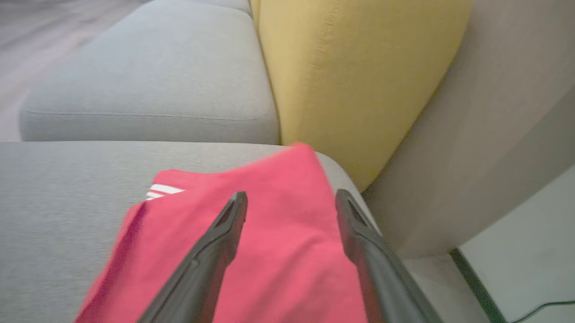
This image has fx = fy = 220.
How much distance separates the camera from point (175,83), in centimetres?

52.1

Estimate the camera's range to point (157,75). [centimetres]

52.5

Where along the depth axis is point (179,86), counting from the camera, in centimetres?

51.8

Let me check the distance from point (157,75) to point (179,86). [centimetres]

6.7

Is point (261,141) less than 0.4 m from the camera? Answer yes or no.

no

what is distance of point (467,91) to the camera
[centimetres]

40.8

